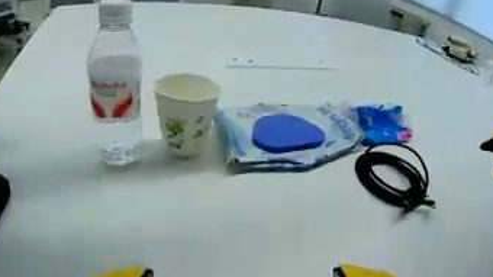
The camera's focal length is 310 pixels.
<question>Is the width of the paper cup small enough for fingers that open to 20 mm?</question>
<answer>Nope.</answer>
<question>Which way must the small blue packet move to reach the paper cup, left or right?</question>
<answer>left</answer>
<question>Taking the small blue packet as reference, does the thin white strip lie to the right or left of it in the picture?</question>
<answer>left</answer>
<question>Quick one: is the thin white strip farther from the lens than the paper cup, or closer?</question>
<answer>farther</answer>
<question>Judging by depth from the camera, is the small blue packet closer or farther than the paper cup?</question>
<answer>farther</answer>
